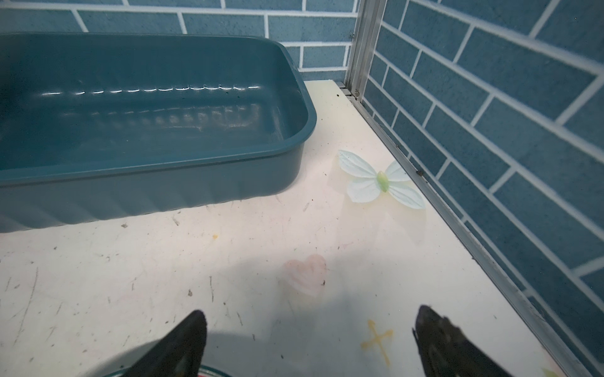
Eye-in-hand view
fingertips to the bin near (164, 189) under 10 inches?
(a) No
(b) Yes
(b) Yes
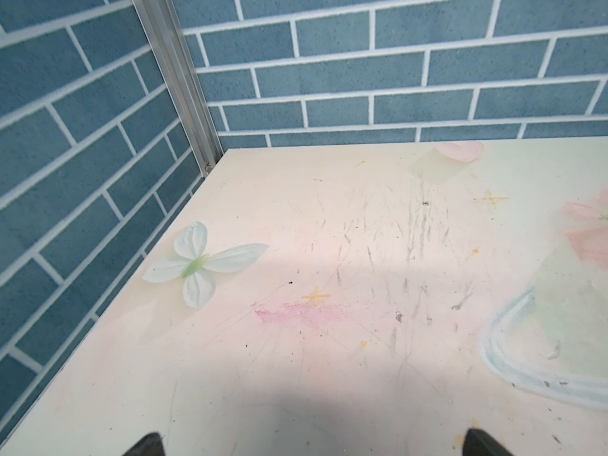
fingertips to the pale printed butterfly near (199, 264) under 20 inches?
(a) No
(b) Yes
(b) Yes
